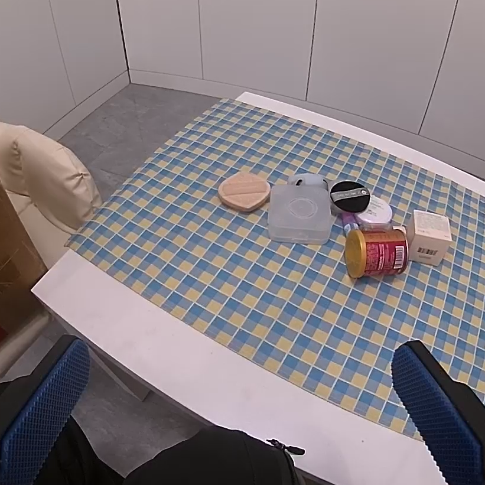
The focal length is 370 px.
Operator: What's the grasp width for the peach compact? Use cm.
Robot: Approximately 7.0 cm
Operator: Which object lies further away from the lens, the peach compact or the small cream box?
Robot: The peach compact
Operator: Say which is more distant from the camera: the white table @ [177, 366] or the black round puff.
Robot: The black round puff
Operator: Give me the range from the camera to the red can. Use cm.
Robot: Approximately 38.1 cm
